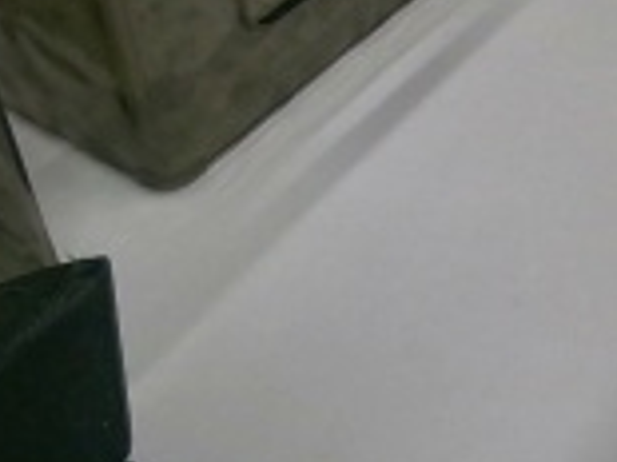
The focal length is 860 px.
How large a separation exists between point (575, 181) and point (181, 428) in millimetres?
119

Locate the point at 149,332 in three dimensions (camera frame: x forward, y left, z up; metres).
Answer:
(0.204, 0.035, -0.023)

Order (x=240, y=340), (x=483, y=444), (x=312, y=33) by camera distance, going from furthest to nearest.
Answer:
(x=312, y=33) > (x=240, y=340) > (x=483, y=444)

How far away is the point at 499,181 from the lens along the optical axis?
0.228 metres

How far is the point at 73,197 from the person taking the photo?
234 mm

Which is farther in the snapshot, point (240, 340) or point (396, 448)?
point (240, 340)

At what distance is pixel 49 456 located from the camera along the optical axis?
7.8 cm

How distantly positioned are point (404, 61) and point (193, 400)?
12.8 centimetres

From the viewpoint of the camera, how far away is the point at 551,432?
0.178m

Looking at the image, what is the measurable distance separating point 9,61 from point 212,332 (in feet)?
0.299

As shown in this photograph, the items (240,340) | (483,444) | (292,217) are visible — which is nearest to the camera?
(483,444)

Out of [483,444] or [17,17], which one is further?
[17,17]

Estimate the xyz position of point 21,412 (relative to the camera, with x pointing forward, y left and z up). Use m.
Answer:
(0.075, 0.023, -0.015)

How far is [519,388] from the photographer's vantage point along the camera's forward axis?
185 mm

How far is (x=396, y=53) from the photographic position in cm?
26.8

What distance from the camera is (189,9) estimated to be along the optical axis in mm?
204

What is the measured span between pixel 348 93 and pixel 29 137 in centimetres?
8.8

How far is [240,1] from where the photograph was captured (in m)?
0.216

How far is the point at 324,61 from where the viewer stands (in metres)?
0.258

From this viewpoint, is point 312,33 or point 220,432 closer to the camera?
point 220,432

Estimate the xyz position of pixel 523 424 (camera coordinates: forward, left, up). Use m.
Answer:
(0.180, -0.046, -0.041)

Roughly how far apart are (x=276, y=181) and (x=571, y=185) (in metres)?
0.079

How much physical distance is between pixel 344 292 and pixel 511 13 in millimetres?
127
